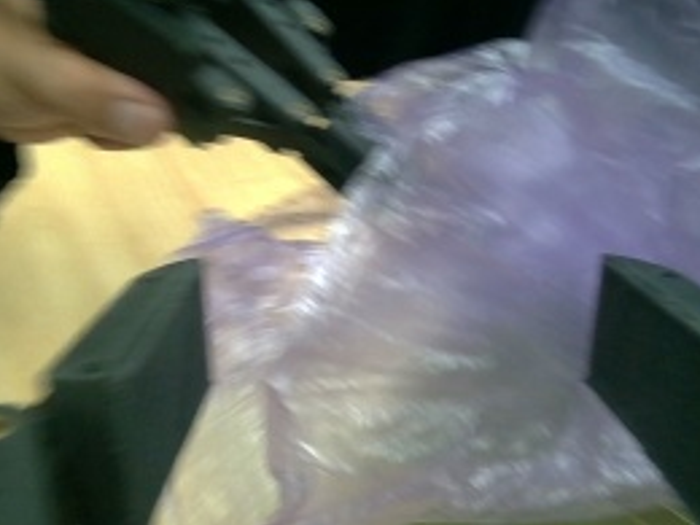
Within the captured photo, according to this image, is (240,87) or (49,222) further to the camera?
(49,222)

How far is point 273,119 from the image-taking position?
18.1 cm

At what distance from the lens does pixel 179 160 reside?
0.517m

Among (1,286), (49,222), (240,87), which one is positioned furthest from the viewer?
(49,222)

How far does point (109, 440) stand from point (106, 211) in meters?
0.417

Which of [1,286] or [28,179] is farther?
[28,179]

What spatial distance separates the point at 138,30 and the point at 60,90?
36 mm

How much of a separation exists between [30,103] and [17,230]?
0.822ft

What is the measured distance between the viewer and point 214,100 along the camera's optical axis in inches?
6.73

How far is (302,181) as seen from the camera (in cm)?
54.3

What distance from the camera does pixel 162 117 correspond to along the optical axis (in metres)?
0.177

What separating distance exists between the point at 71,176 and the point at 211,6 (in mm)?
325

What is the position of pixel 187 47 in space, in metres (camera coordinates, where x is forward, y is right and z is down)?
(0.166, -0.047, -0.062)

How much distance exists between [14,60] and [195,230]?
270 mm

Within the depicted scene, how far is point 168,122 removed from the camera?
17.8 cm

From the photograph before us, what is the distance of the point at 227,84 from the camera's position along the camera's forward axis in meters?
0.173

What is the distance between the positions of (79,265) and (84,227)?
1.54 inches

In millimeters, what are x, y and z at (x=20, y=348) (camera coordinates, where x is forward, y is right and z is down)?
(343, -193, 50)

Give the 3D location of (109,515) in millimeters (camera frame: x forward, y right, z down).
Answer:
(67, -27, 29)

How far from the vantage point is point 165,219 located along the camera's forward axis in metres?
0.456

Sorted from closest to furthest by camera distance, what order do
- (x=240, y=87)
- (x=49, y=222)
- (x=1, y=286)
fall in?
(x=240, y=87), (x=1, y=286), (x=49, y=222)

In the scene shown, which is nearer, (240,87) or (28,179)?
(240,87)

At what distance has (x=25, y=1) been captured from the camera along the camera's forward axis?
0.184 metres
